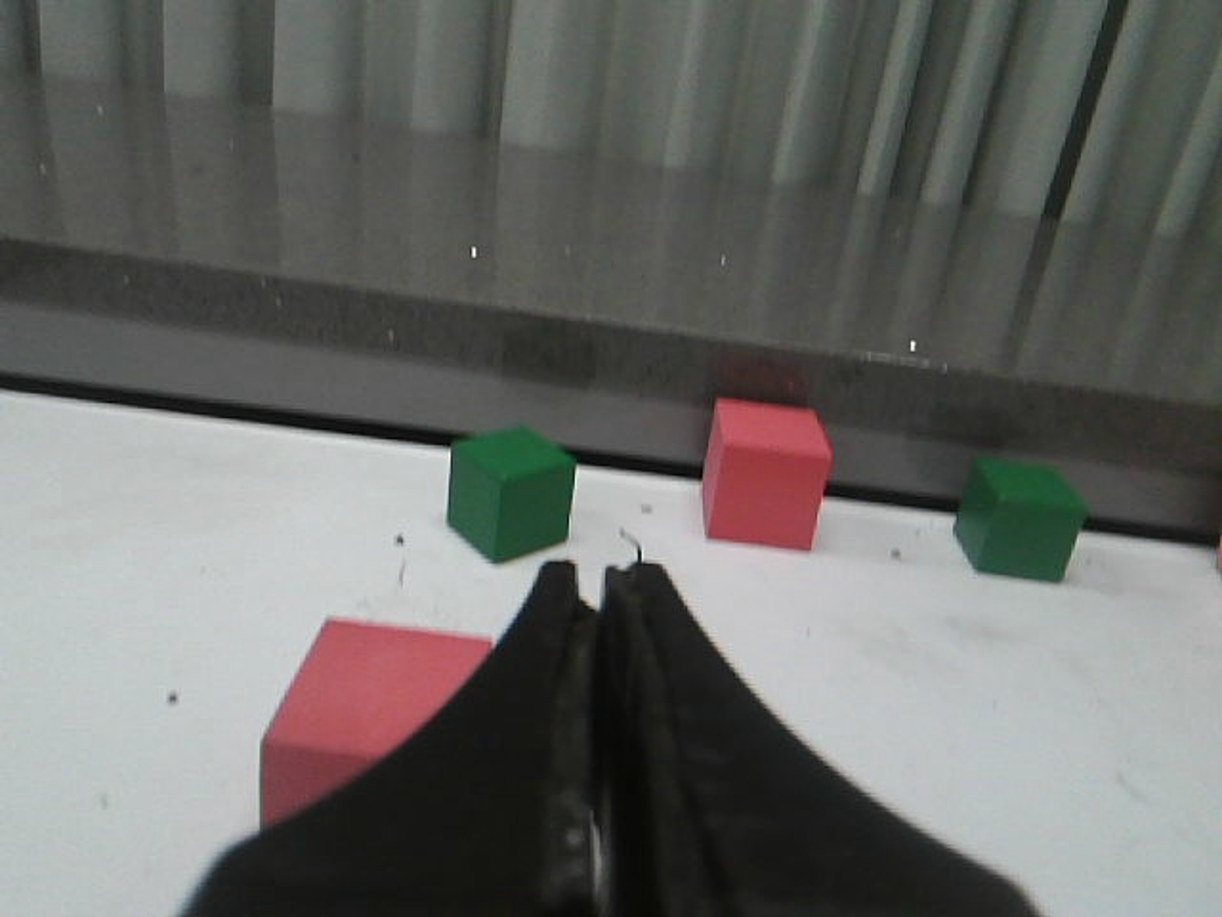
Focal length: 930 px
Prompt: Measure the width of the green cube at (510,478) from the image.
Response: Around 6.4 cm

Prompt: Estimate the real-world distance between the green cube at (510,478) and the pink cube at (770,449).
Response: Around 14.2 cm

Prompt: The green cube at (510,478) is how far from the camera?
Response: Around 46.2 cm

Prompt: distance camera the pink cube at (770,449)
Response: Around 50.4 cm

